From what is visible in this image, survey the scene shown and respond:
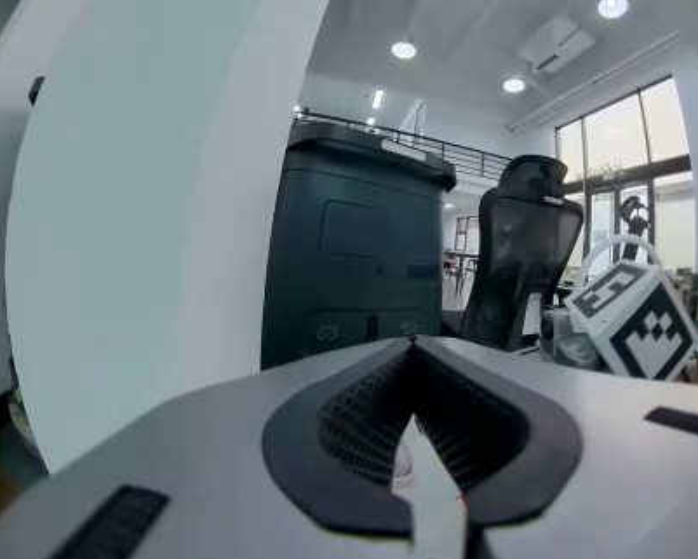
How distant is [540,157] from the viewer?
2.254 feet

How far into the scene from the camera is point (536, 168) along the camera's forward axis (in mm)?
702

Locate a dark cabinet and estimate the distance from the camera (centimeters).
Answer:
(352,255), 61.9 centimeters

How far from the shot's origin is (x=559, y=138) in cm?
426.1

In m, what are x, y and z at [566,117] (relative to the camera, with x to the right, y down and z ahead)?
(4.806, -3.484, 3.814)

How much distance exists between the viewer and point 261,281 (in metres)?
0.40

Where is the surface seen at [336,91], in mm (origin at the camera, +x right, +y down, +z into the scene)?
(-479, -4363, 5255)

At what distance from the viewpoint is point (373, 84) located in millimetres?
4976

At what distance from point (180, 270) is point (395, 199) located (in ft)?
1.81

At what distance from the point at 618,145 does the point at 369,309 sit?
5.84 meters

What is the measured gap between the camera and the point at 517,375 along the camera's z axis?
7.1cm

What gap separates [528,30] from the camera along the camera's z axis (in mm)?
2520

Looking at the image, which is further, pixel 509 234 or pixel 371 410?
pixel 509 234

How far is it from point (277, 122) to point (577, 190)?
6.35 metres

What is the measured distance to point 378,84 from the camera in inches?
195.32

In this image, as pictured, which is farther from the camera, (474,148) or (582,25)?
(474,148)

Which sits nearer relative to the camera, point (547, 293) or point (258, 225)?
point (258, 225)

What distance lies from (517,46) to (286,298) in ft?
19.10

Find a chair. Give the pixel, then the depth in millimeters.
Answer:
(528, 239), 761 millimeters
